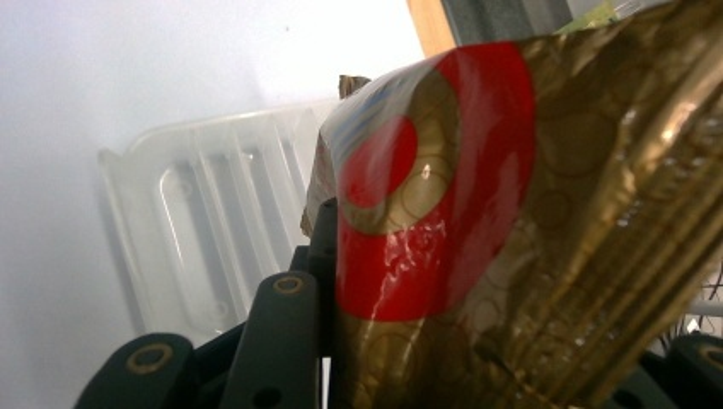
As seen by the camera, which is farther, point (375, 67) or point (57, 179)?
point (375, 67)

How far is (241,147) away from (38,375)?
0.186 meters

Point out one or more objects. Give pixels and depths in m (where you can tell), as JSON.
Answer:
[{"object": "bin", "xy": [212, 230], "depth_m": 0.264}, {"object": "packet", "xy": [527, 222]}]

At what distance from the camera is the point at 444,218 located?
6.7cm

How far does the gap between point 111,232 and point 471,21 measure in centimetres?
133.6

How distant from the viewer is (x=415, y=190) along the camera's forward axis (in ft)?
0.219

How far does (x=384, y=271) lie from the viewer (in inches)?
2.67

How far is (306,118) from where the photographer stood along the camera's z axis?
0.305 m

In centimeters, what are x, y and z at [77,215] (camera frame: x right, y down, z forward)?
(-18.1, 0.7, 23.6)

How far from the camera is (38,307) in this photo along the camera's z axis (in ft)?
0.726

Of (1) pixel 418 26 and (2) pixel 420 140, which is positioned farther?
(1) pixel 418 26

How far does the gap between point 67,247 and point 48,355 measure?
6.4 centimetres

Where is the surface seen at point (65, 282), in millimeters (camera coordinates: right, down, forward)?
(-183, 48, 228)

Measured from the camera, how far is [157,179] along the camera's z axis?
25.6 centimetres

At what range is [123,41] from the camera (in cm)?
26.2

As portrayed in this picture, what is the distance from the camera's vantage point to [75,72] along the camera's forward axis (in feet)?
0.812

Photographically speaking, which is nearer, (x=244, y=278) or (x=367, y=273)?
(x=367, y=273)

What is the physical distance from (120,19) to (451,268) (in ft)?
1.011
